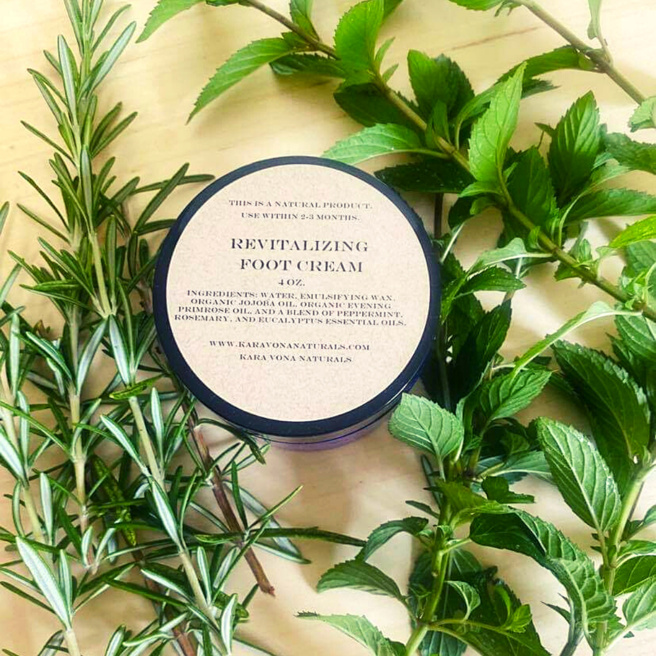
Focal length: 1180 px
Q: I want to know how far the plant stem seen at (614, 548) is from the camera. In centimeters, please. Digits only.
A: 29.4
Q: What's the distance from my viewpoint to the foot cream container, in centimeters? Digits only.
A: 31.1
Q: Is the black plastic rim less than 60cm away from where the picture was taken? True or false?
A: true
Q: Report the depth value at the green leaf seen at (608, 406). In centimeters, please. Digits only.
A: 31.1
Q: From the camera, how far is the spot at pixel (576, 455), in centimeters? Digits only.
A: 28.3
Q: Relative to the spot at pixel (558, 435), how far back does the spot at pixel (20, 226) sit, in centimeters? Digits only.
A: 6.2
